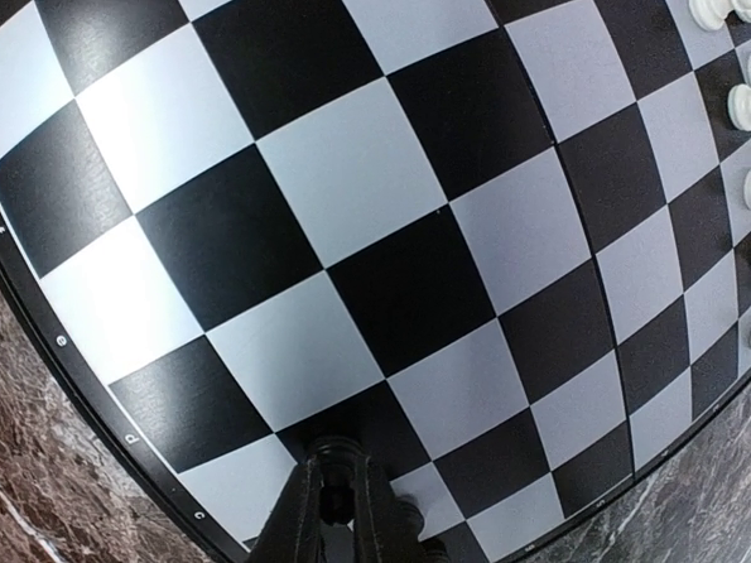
The forward distance from the fingertips along the approach axis to the chessboard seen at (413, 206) is 2.8 cm.
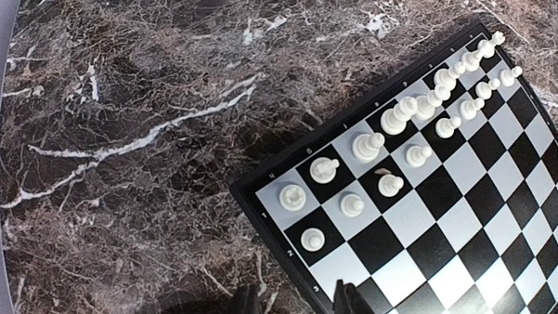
The forward distance from the fingertips along the approach axis to the white chessmen seen at (322, 169) is 12.5 cm.
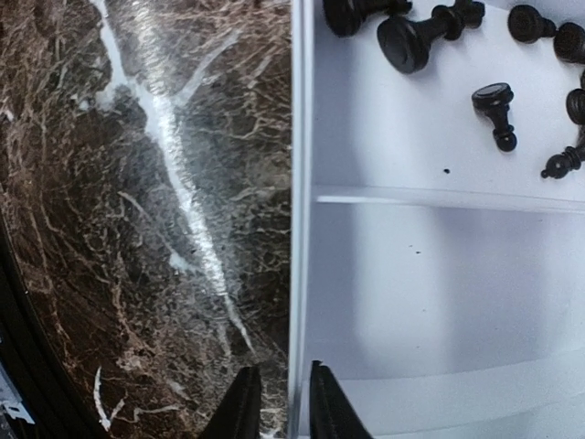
The forward distance from the fingertips along the approach axis to the black chessmen seen at (405, 40) is 3.7 cm.
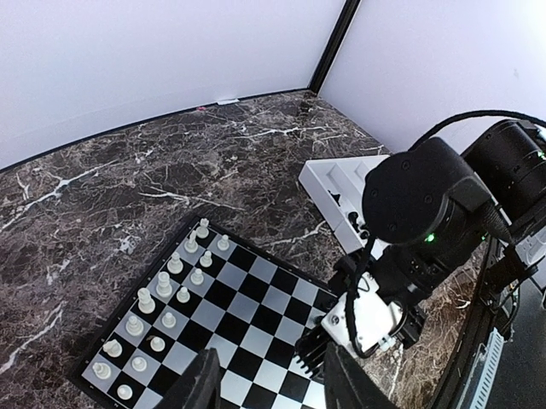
The forward distance from the fingertips along the approach axis to the chessboard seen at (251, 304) is 20.5 cm.
